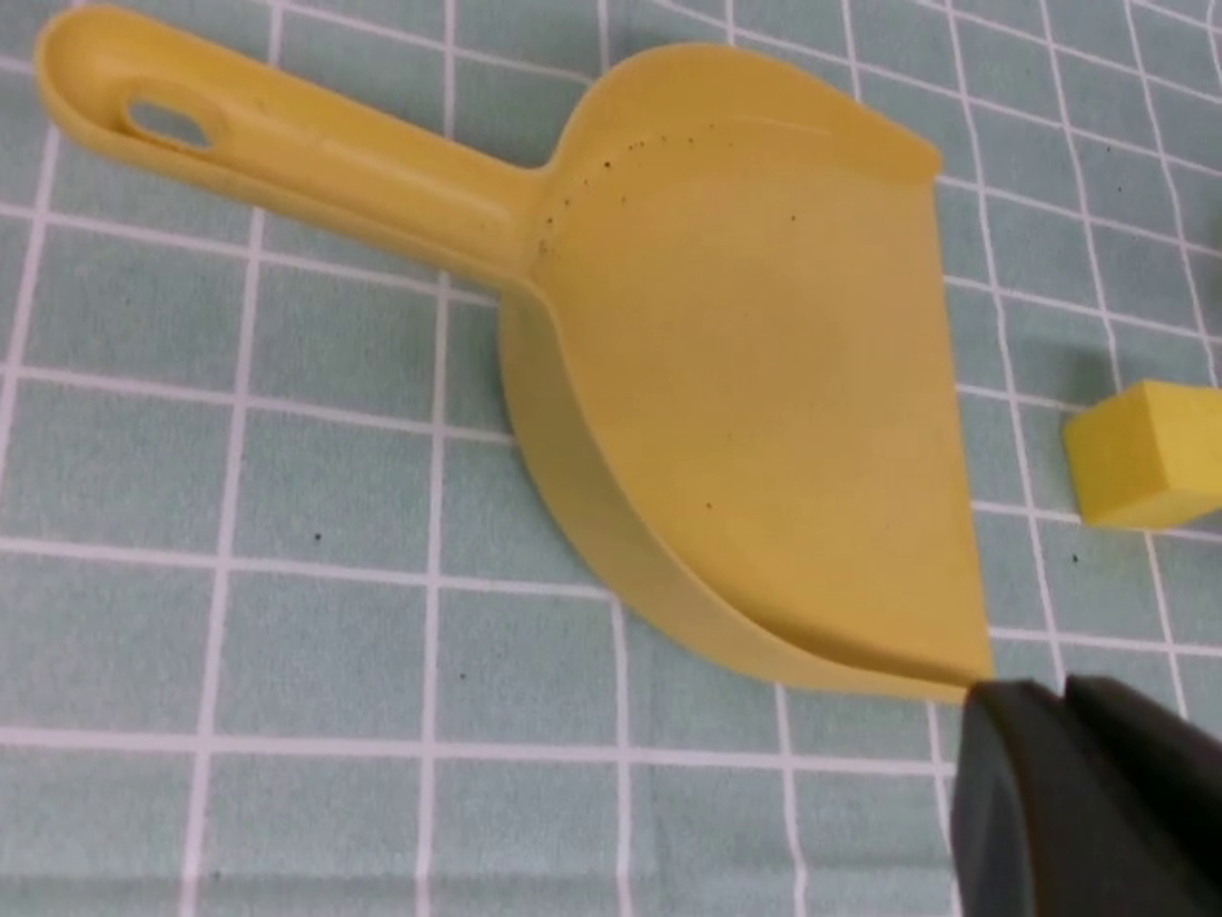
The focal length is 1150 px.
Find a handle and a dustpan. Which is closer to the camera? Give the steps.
Handle: pixel (159, 100), depth ≈ 24.6 cm
Dustpan: pixel (728, 371), depth ≈ 35.5 cm
Depths: 24.6 < 35.5
Closer to the camera: handle
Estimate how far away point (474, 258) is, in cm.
28.0
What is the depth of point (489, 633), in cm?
30.3
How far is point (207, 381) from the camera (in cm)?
29.9
